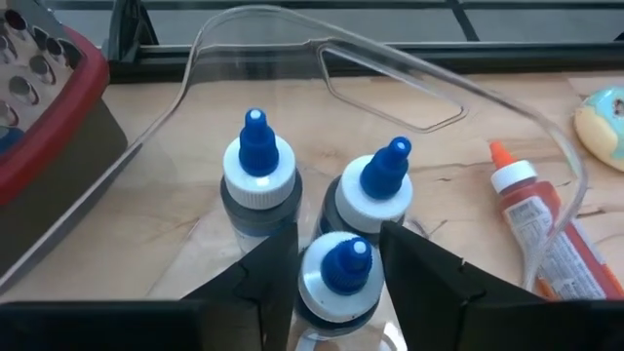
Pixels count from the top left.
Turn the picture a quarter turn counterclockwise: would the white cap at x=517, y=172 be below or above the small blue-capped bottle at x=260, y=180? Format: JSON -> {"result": "above"}
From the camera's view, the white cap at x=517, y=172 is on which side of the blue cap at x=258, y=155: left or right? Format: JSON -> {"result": "right"}
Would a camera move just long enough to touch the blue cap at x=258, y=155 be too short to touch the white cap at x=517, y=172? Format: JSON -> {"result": "yes"}
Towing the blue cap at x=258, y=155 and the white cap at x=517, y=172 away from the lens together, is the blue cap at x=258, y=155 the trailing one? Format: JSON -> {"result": "yes"}
